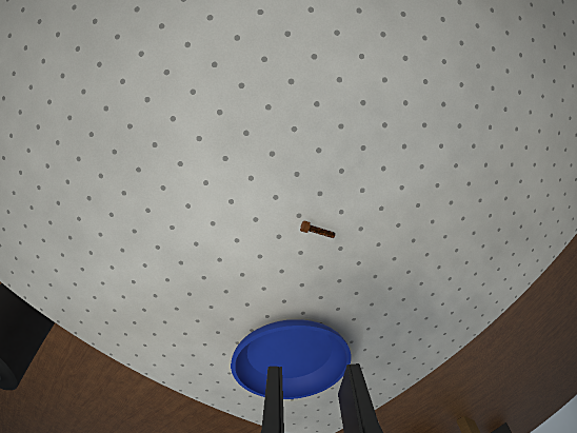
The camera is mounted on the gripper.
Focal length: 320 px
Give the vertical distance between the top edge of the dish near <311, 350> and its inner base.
1.4 cm
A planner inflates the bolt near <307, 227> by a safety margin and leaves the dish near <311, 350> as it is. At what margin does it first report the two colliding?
6.0 cm
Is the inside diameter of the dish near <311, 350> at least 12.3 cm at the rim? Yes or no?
no
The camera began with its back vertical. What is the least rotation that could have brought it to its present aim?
65 degrees
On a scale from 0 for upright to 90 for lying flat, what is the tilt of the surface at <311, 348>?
90 degrees
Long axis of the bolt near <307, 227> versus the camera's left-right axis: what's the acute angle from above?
20 degrees
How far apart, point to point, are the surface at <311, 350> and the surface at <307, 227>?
10.7 cm
